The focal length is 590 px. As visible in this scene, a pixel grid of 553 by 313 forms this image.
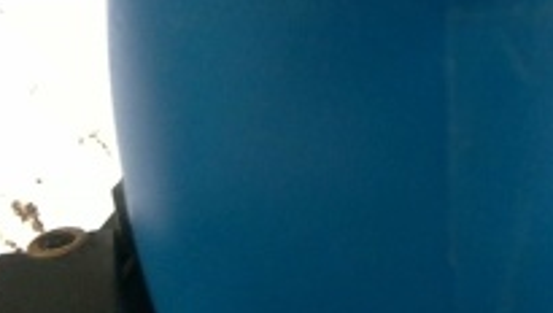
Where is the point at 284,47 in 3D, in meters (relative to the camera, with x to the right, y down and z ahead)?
(0.001, -0.012, 0.066)

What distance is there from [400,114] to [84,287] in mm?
41

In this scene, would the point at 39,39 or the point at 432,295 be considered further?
the point at 39,39

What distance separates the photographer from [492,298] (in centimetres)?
6.4

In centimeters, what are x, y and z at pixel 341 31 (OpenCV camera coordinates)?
(0.7, -1.4, 6.4)

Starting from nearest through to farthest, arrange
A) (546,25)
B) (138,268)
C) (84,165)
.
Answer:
(546,25), (138,268), (84,165)

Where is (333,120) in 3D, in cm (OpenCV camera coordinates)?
(0.6, -0.4, 6.5)

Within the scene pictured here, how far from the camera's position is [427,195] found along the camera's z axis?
0.06 metres

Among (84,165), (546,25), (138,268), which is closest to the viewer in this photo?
(546,25)

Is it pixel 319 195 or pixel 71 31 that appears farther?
pixel 71 31

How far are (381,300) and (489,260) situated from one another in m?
0.01

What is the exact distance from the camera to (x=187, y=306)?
0.253 ft

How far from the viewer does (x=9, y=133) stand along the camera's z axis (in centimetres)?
23.5

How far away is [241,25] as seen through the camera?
6.8 centimetres

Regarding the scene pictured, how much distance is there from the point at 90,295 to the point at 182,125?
0.070 feet

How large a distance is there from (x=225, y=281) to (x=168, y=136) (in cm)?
1.9

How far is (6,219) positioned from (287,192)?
0.18 metres

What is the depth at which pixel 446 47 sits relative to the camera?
6.0 cm

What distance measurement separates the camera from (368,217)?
65 mm

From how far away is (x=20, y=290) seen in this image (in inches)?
2.92

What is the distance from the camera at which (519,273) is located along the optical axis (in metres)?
0.06

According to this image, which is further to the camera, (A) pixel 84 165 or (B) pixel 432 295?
(A) pixel 84 165
